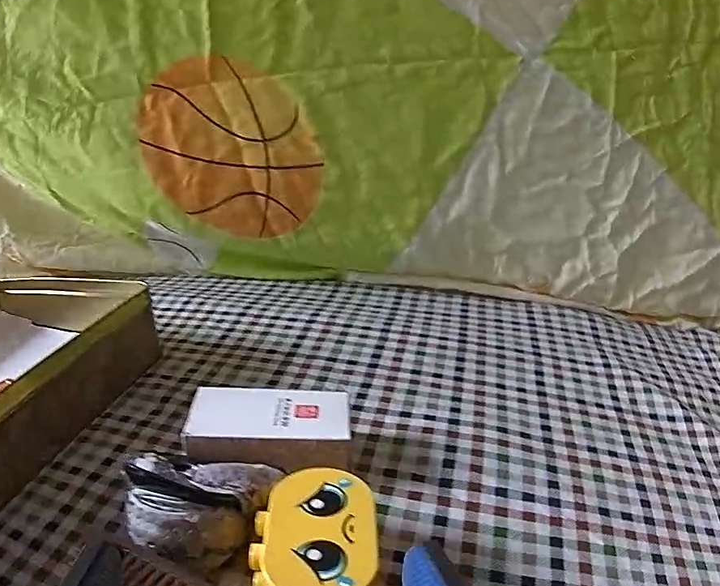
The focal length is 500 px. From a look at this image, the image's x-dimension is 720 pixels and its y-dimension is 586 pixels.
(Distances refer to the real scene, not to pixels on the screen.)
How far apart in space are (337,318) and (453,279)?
0.11 metres

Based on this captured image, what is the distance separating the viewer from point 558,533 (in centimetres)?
18.9

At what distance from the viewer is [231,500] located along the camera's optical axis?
16.1 cm

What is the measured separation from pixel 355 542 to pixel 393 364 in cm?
17.8

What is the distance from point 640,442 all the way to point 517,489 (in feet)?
0.33

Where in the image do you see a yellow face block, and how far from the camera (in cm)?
[320,557], 13.9 cm

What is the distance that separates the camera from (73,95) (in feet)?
1.20

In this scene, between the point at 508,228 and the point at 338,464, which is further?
the point at 508,228

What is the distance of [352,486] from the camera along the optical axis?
0.559ft

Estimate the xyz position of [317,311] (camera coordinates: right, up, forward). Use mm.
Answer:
(-33, -15, 387)

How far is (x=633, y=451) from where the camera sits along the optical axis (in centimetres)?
24.5

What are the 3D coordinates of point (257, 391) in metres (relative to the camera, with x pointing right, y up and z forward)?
(-0.050, -0.048, 0.237)

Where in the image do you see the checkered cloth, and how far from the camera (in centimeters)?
(579, 508), 20.3 centimeters

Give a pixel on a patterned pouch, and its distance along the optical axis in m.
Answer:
[186,508], 0.154 m

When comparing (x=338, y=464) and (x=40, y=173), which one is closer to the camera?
(x=338, y=464)

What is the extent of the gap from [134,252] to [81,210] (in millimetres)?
70

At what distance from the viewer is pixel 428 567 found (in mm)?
95

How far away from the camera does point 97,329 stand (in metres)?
0.25

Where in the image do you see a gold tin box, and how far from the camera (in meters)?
(28,427), 0.197 meters

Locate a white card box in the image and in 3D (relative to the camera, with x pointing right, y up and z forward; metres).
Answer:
(267, 419), at (-0.041, -0.056, 0.215)

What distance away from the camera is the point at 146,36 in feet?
1.14
